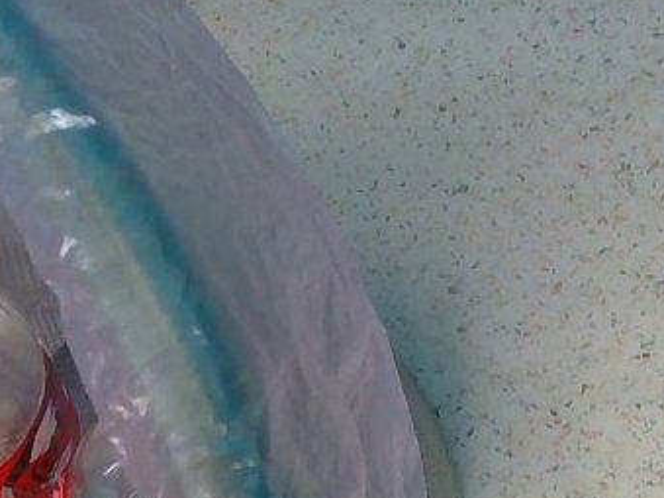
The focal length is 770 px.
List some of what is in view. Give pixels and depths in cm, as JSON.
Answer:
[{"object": "lavender bag liner", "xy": [286, 314], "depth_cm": 7.6}]

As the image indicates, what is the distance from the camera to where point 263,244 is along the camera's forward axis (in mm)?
79

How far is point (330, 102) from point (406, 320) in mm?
108

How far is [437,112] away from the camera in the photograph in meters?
0.347

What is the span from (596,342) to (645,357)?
2.0 centimetres

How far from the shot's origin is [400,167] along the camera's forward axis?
34.7 centimetres

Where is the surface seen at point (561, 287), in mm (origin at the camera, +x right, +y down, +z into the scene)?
(95, 16, 319)

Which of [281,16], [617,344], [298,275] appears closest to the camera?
[298,275]

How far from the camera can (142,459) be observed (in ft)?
0.185

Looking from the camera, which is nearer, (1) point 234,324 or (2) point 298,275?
(1) point 234,324

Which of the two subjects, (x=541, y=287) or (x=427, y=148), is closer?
(x=541, y=287)

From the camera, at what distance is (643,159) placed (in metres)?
0.321

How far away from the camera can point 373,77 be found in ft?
1.175

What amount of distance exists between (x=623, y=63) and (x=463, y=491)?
7.59 inches

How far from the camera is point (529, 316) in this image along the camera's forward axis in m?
0.320

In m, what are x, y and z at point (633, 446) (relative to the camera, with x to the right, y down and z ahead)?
(0.120, 0.078, 0.301)

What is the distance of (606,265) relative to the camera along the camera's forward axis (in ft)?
1.039

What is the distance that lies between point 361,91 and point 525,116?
7.5cm
